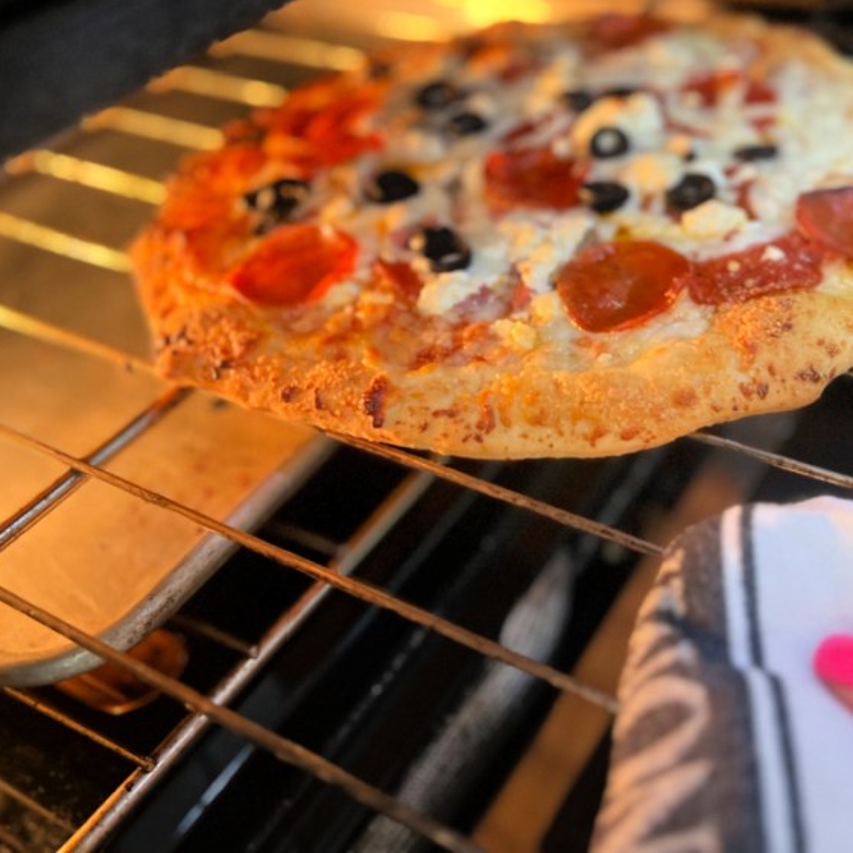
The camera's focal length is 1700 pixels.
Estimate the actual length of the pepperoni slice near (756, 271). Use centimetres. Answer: Best guess, 4.4 centimeters.
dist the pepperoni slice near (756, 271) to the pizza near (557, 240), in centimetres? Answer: 7.1 centimeters
